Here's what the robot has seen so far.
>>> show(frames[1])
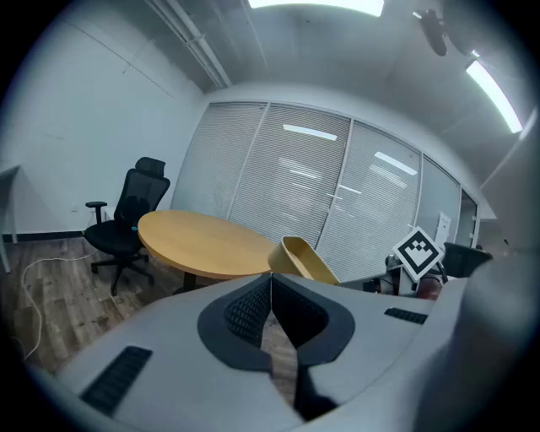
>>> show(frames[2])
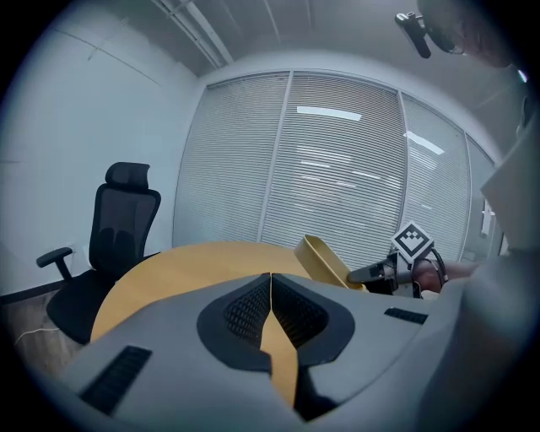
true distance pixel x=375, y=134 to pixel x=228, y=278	1.44 m.
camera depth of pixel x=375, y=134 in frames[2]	0.79 m.
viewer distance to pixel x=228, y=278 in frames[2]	0.43 m.
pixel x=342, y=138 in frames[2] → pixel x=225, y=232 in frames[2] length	1.31 m.
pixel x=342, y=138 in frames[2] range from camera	0.86 m.
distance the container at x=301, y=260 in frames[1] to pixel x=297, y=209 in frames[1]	1.19 m.
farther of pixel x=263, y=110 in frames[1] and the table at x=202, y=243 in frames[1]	Pixel x=263, y=110 in frames[1].
